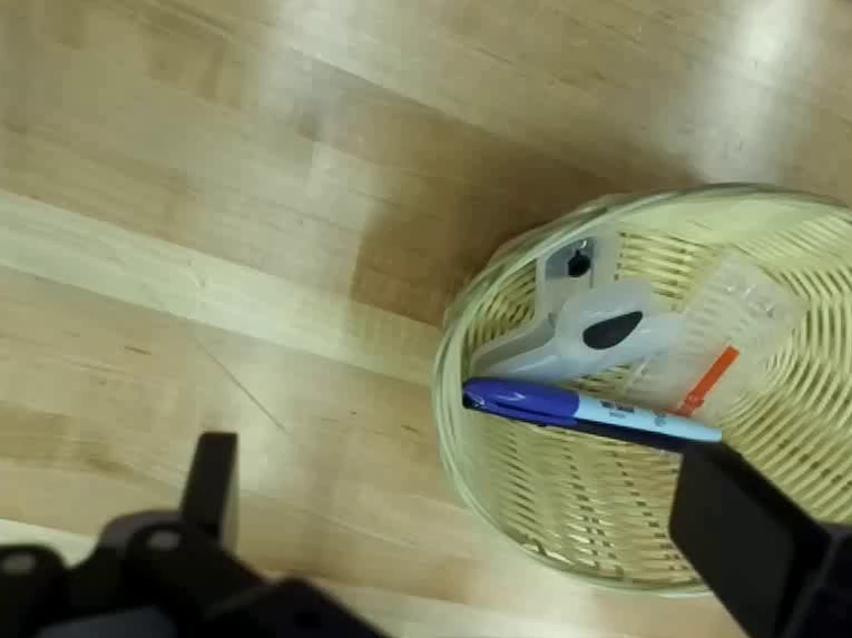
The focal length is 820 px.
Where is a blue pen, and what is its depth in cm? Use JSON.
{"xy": [531, 402], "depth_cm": 32.2}
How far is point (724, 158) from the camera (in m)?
0.336
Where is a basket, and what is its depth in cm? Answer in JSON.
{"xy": [843, 428], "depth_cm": 36.9}
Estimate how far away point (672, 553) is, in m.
0.353
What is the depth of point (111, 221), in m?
0.293
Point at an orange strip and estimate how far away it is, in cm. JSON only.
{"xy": [695, 396], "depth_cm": 36.6}
